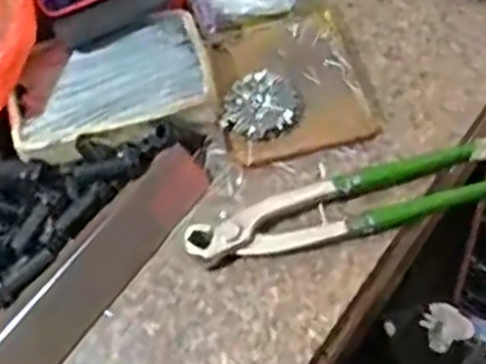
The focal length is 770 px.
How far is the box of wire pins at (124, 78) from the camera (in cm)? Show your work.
Opposite edges: (9, 117), (209, 62)
True size ≈ 13.6 cm
Size in pixels = √((209 - 9)² + (117 - 62)²) = 207 px
Distance from the camera = focal length · true size / size in pixels = 770 · 13.6 / 207 = 50.6 cm
